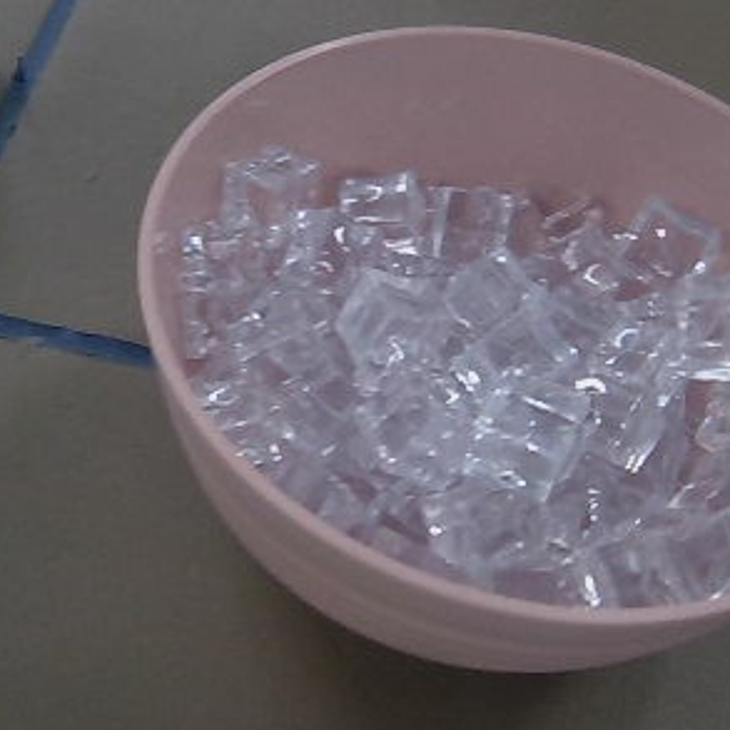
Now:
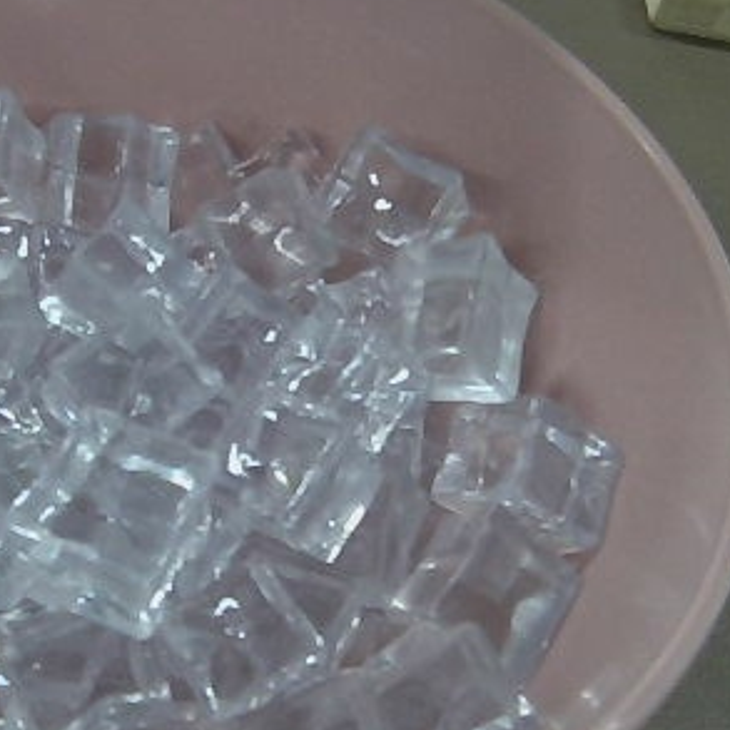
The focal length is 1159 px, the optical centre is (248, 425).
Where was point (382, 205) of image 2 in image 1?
[662, 250]
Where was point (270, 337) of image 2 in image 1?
[587, 333]
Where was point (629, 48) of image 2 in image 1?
out of view
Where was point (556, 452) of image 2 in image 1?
out of view
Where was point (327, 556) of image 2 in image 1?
[633, 470]
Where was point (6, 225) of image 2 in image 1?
[408, 259]
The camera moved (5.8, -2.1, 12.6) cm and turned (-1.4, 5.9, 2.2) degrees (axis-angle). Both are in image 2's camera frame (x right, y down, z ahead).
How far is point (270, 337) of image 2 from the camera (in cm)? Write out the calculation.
In image 1: (587, 333)
Lens distortion: small
Corrected for the turn = (587, 333) rotated by (1.4, -5.9, -2.2) degrees = (457, 297)
Parallax in x = 457 - 270 = 187 px
Pixels from centre = 457 - 248 = 209 px
Depth = (focal length × move right - pixels from centre × move ahead) / parallax = (1159 × 5.8 - 209 × 12.6) / 187 = (6722.2 - 2633.4) / 187 = 4088.8 / 187 = 21.9 cm
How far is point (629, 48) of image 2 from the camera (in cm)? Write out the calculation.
In image 1: out of view, so can't triangulate
Depth ≈ 39.9 cm
